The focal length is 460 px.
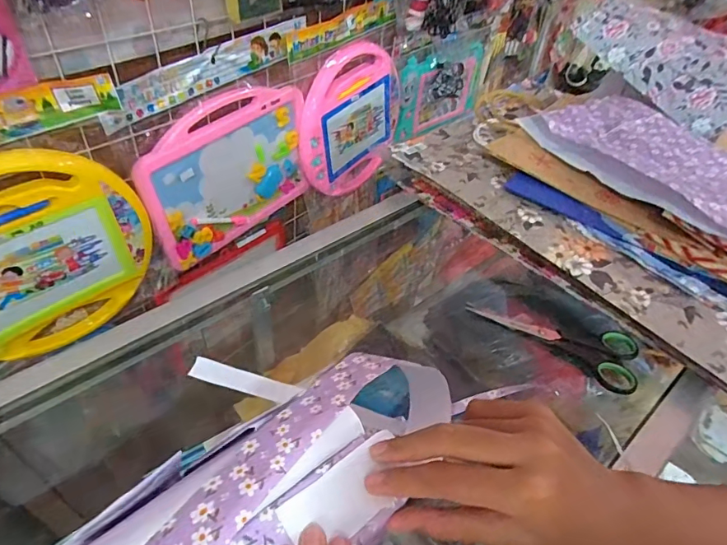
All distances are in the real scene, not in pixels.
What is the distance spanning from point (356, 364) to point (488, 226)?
12.12 inches

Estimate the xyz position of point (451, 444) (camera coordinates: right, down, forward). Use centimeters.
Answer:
(4.2, 8.3, 22.4)

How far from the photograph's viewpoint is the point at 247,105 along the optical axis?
27.09 inches

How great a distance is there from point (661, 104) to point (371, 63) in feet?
1.525

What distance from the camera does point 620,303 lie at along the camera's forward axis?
1.478ft

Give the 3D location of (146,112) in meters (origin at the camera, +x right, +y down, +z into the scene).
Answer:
(-0.272, -0.201, 0.571)

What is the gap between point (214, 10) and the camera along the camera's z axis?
58.0 centimetres

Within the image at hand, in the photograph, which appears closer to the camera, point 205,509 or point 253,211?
point 205,509

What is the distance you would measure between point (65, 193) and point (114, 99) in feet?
0.417

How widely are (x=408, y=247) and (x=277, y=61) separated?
30.62 inches

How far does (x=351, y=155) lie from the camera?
896 millimetres

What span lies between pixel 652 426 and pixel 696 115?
0.467 metres

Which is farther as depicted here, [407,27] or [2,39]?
[407,27]

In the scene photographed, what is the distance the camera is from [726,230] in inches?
17.77

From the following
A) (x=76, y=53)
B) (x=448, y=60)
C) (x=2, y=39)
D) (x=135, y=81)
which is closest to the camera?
(x=2, y=39)

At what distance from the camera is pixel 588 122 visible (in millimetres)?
635

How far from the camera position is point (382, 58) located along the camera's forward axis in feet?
2.773

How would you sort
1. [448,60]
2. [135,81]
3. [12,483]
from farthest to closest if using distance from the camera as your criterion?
[448,60], [12,483], [135,81]

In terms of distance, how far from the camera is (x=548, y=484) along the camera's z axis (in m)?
0.208

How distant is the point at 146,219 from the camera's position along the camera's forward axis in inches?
24.76

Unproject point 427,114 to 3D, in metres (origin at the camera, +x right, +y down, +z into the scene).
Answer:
(0.145, -0.358, 1.049)

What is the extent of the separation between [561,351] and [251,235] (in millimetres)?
584

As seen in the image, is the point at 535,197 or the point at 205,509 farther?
the point at 535,197
